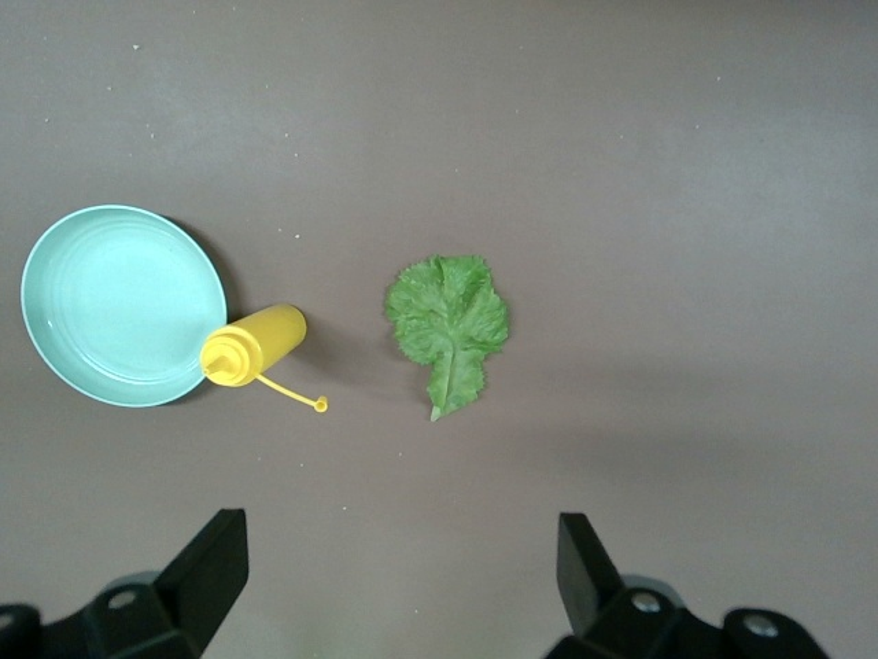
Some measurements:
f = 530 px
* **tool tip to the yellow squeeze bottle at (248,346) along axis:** 24.5 cm
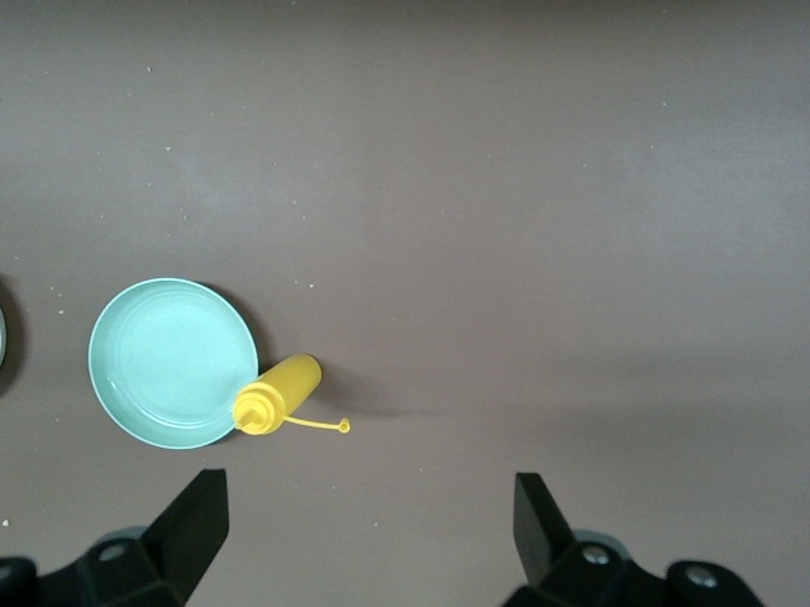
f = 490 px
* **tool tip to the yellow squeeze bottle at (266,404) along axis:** 24.8 cm
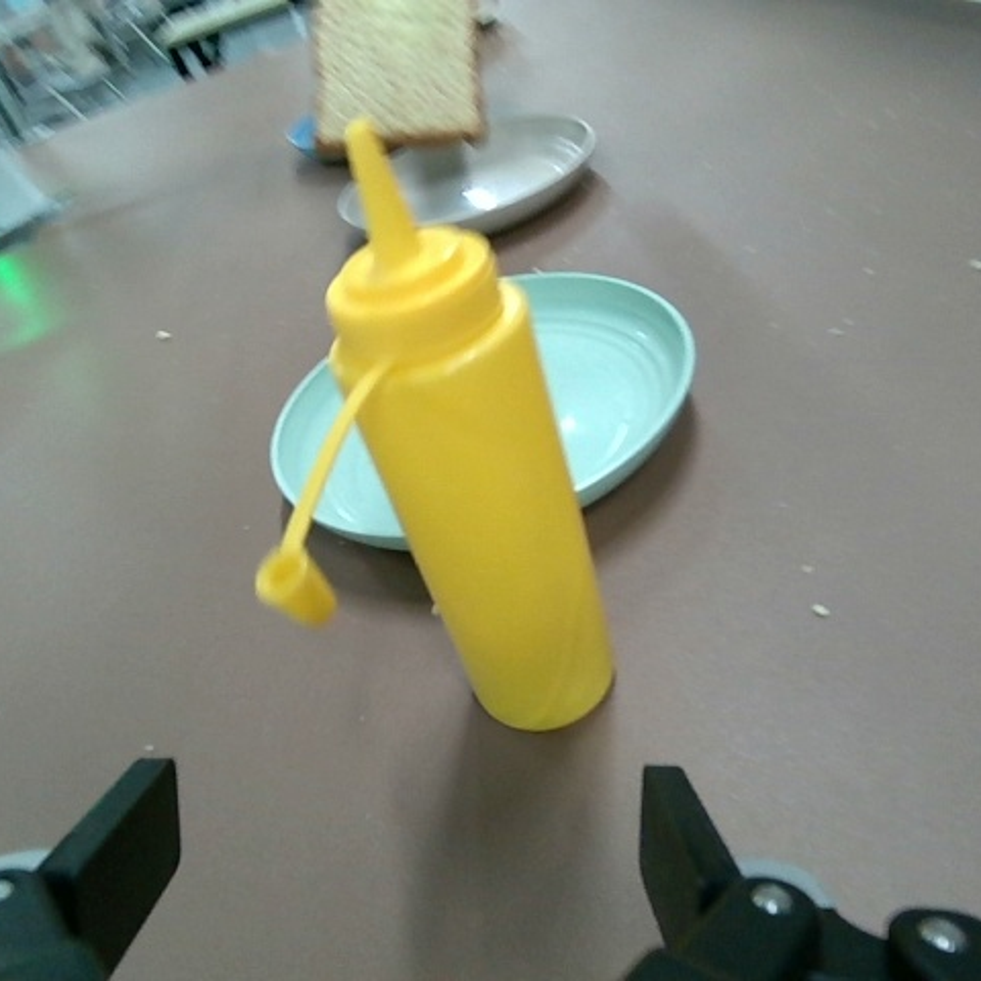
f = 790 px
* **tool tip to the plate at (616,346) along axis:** 23.2 cm
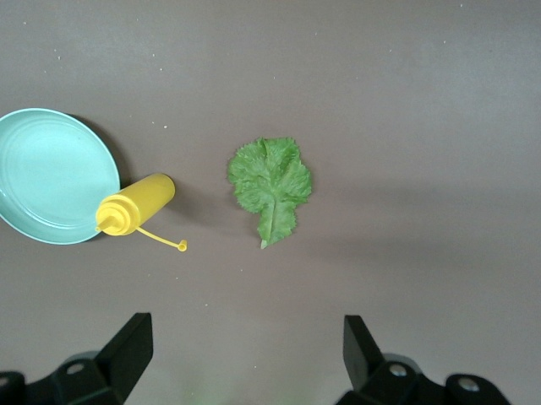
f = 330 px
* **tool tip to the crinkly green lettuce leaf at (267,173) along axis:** 31.8 cm
